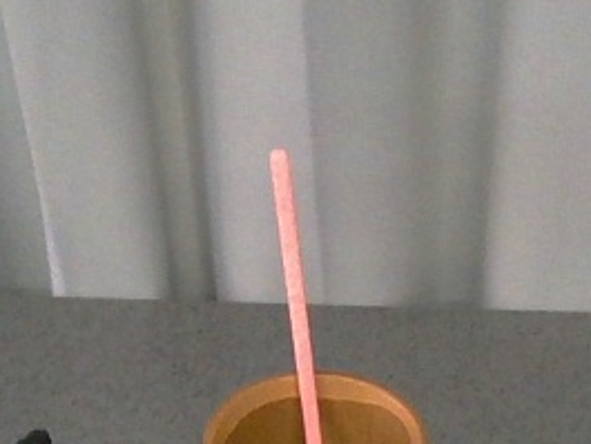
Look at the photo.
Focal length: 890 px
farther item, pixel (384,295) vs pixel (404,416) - Pixel (384,295).
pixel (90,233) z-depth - 64.5 centimeters.
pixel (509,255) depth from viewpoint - 61.8 centimeters.
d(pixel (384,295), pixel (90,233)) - 21.8 centimeters.
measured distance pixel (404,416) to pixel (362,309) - 31.5 centimeters.
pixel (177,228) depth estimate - 67.1 centimeters.
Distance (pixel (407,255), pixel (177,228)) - 17.3 centimeters.
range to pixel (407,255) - 64.2 centimeters.
